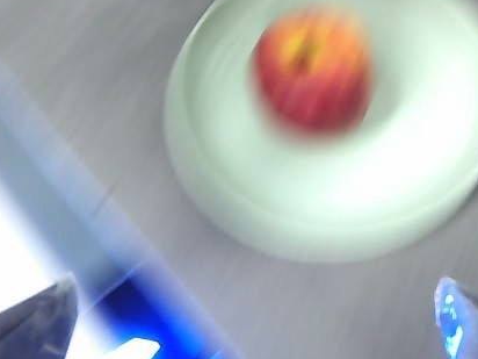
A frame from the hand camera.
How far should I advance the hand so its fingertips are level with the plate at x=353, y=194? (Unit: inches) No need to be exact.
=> The plate at x=353, y=194 lies ahead of the gripper tips, along the gripper axis, by 7 inches.
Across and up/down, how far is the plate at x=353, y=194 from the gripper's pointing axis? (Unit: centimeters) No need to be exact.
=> The sideways and vertical offset from the gripper's axis to the plate at x=353, y=194 is 6 centimeters to the right and 4 centimeters down.
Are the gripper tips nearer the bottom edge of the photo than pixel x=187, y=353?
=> No.
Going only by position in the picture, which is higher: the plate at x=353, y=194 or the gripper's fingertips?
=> In the picture, the plate at x=353, y=194 appears higher than the gripper's fingertips.
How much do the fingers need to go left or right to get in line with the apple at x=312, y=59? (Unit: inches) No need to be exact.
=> The TCP must translate sideways to align with the apple at x=312, y=59, by 1 inch to the right.
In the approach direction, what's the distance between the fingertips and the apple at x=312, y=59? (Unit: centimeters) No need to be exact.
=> Ignoring sideways offset, the apple at x=312, y=59 is ahead of the fingertips along the approach axis by 18 centimeters.
